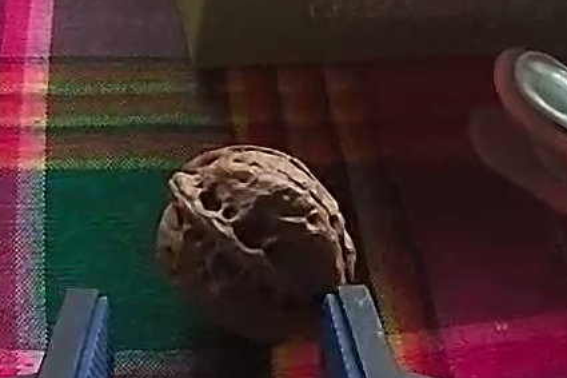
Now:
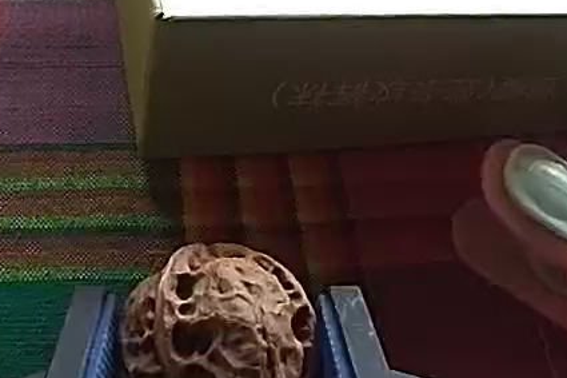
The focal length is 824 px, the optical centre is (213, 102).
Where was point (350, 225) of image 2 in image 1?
[378, 123]
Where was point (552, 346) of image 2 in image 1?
[562, 235]
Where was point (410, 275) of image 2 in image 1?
[433, 171]
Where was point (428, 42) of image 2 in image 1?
out of view
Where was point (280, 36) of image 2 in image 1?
out of view
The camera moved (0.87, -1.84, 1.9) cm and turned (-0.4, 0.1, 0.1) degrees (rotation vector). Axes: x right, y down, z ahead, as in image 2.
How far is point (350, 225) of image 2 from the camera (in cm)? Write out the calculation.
In image 1: (378, 123)
Lens distortion: small
Corrected for the turn = (378, 123) rotated by (0.4, -0.1, -0.1) degrees = (377, 117)
Parallax in y = 117 - 225 = -108 px
Pixels from centre = 117 - 102 = 15 px
Depth = (focal length · move down - pixels from centre · move ahead) / parallax = (824 · (-1.84) - 15 · 1.9) / (-108) = (-1516.16 - 28.5) / (-108) = -1544.66 / (-108) = 14.3 cm
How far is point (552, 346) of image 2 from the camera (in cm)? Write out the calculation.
In image 1: (562, 235)
Lens distortion: too large to triangulate
Depth ≈ 13.6 cm
